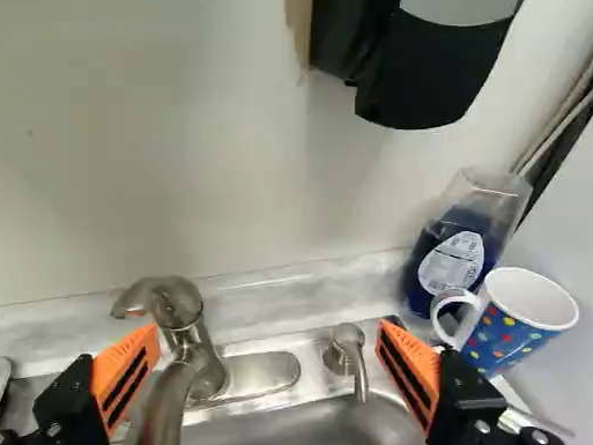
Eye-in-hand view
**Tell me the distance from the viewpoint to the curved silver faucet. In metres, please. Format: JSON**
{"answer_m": 0.154}

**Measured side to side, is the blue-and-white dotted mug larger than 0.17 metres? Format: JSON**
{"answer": false}

